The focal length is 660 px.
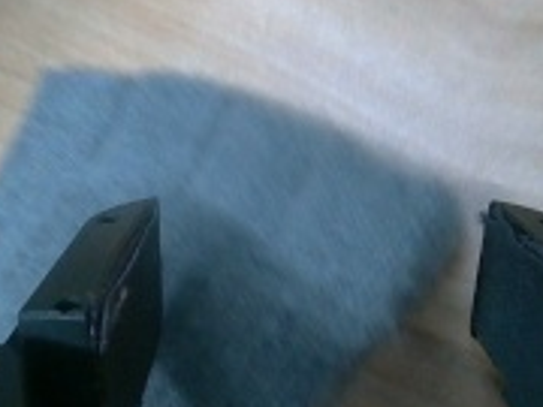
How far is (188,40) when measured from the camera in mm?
150

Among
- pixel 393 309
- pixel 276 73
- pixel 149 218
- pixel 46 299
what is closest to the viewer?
pixel 46 299

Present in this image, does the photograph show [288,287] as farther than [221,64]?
No

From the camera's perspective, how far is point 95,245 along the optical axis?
8.4cm

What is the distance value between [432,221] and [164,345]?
0.052 metres

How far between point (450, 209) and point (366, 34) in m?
0.042

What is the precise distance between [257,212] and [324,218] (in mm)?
15

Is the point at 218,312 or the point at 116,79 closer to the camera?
the point at 218,312

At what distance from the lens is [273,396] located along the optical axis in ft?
0.335

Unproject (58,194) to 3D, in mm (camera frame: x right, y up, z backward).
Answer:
(-44, 2, -133)

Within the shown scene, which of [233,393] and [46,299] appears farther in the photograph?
[233,393]

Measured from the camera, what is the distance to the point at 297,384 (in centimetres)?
10.8

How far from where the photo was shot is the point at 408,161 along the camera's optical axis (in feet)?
0.410

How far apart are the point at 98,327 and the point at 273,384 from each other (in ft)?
0.135

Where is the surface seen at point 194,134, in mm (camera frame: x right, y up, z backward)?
(-16, 14, -136)

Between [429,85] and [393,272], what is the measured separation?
0.038 meters

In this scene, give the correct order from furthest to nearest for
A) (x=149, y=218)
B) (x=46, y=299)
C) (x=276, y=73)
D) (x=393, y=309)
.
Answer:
(x=276, y=73), (x=393, y=309), (x=149, y=218), (x=46, y=299)

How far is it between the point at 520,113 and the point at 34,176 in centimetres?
9.9

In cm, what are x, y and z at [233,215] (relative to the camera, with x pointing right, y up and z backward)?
(-0.7, -0.2, -11.6)

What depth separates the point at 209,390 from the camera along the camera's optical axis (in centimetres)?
10.1

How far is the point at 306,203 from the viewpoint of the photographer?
12.6 centimetres

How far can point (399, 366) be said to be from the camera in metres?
0.113

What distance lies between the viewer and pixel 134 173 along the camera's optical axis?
5.16 inches
